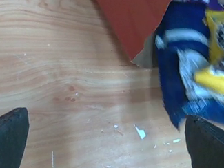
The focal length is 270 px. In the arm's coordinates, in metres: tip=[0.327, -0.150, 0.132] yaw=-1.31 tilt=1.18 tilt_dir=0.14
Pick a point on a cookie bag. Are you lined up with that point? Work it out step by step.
Cookie bag: pixel (178, 88)
Where the gripper would land if it went straight down: (71, 137)
Gap right in the image ≈ 0.083 m
Gap up in the image ≈ 0.040 m
Image right, in the arm's axes = (cos(yaw), sin(yaw)) = (cos(-1.31), sin(-1.31)) = (0.258, -0.966)
Image up, in the arm's axes = (-sin(yaw), cos(yaw)) = (0.966, 0.258)
Move = gap right * image right + gap up * image up = 0.083 * (0.258, -0.966) + 0.040 * (0.966, 0.258) = (0.060, -0.070) m
New position = tip + move = (0.327, -0.150) + (0.060, -0.070) = (0.387, -0.220) m
Distance to move = sqrt(0.060^2 + (-0.070)^2) = 0.092 m
Lined up (within 0.02 m)? 0.092 >= 0.02, so no
